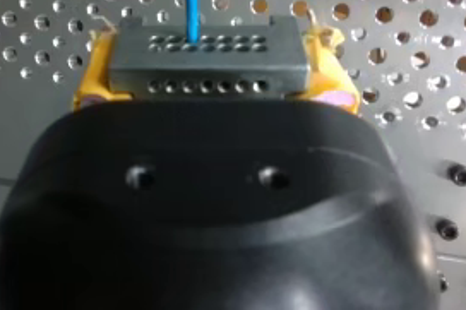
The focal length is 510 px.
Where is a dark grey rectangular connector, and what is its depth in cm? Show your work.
Pixel: (247, 60)
Endpoints: (110, 59), (307, 57)
Apparent size = sqrt((307 - 110)^2 + (59 - 57)^2) = 197 px
Actual size: about 4.7 cm
Depth = focal length * actual size / apparent size = 510 * 4.7 / 197 = 12.2 cm
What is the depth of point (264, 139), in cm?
8.4
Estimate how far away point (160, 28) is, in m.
0.14
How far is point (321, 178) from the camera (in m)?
0.08
